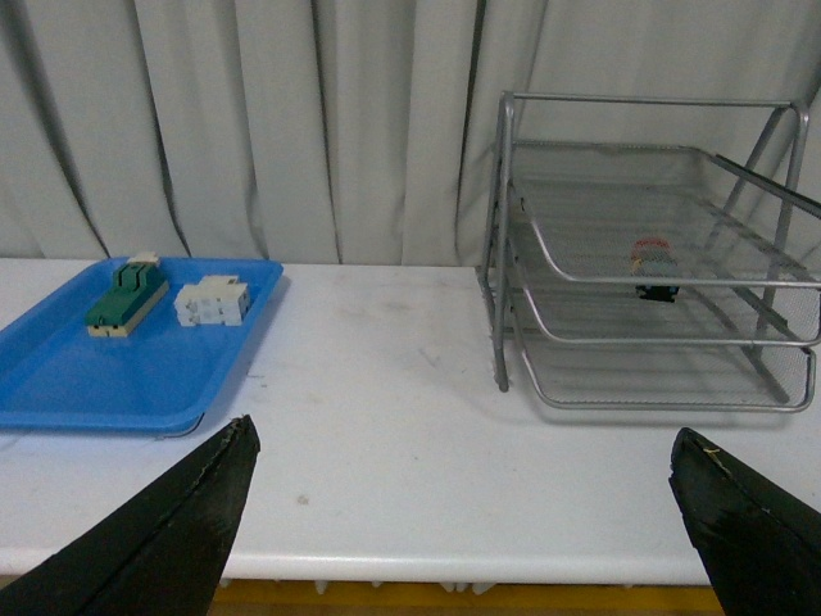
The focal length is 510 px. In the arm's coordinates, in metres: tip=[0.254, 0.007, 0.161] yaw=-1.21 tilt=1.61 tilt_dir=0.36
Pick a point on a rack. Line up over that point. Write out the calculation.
Rack: at (503, 257)
Where the gripper would land: below the image
Error right in the image ≈ 0.088 m
Error up in the image ≈ 0.398 m
Image right, in the arm's axes = (cos(yaw), sin(yaw)) = (cos(-1.21), sin(-1.21)) = (0.353, -0.936)
Image up, in the arm's axes = (-sin(yaw), cos(yaw)) = (0.936, 0.353)
Move = error right × image right + error up × image up = 0.088 × (0.353, -0.936) + 0.398 × (0.936, 0.353) = (0.404, 0.058) m
Goal = tip + move = (0.254, 0.007) + (0.404, 0.058) = (0.658, 0.065) m
Length of the move = √(0.404² + 0.058²) = 0.408 m
Lined up before moving (within 0.02 m)? 0.408 ≥ 0.02, so no
